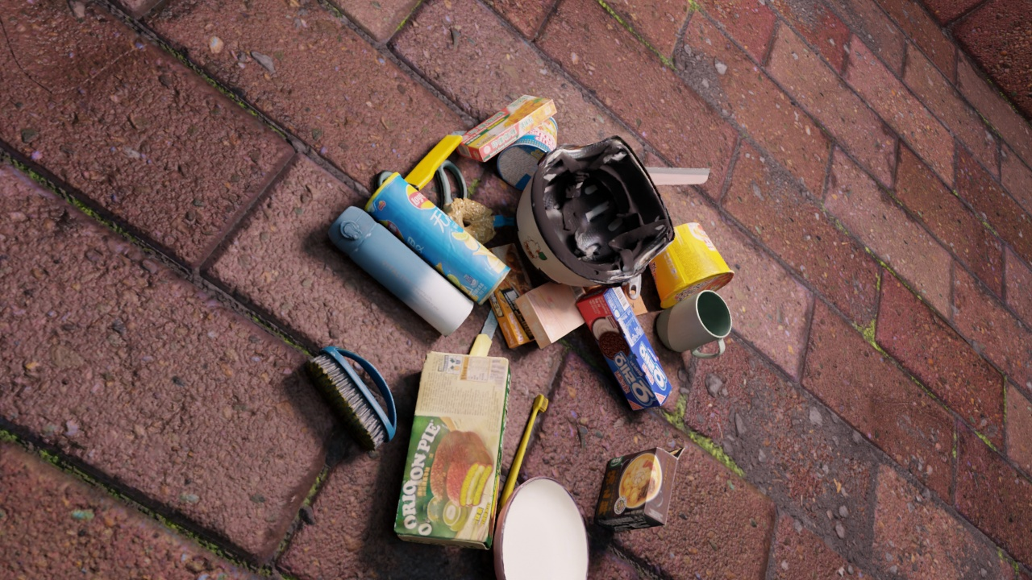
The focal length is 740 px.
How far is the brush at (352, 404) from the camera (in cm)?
93.0
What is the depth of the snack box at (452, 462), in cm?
94.5
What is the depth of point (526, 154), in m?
1.172
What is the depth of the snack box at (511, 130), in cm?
117.8
